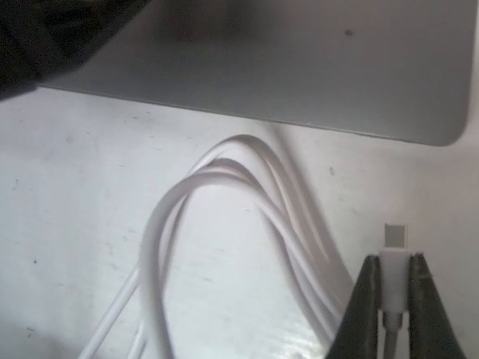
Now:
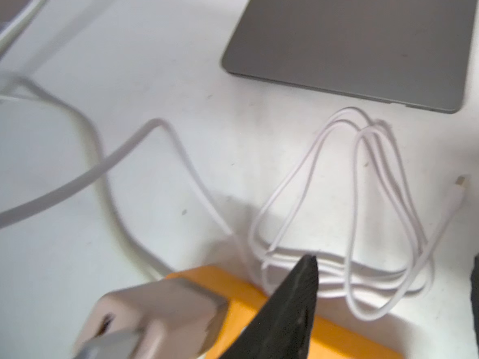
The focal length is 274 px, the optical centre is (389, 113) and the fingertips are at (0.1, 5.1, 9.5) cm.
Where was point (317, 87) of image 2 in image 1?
[180, 105]
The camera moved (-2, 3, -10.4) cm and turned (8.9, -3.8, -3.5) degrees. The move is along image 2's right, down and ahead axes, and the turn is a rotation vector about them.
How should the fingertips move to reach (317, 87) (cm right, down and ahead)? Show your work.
In image 1: (180, 105)
Lens distortion: small
Corrected for the turn = (180, 105) rotated by (-8.9, 3.8, 3.5) degrees = (206, 135)
Parallax in x = 206 − 317 = -111 px
Pixels from centre = 206 − 389 = -183 px
Depth = (focal length × move right − pixels from centre × move ahead) ÷ parallax = (274 × (-2) − (-183) × (-10.4)) ÷ (-111) = (-548 − 1903.2) ÷ (-111) = -2451.2 ÷ (-111) = 22.1 cm
Right of the camera = (x − centre x) × depth ÷ focal length = (317 − 389) × 22.1 ÷ 274 = -5.8 cm
Down from the camera = (y − centre y) × depth ÷ focal length = (87 − 113) × 22.1 ÷ 274 = -2.1 cm
From the fingertips = (right, down, depth) − fingertips = (-5.8, -2.1, 22.1) − (0.1, 5.1, 9.5) = (-5.9, -7.2, 12.6) cm
Is that point where the fingertips would close? no
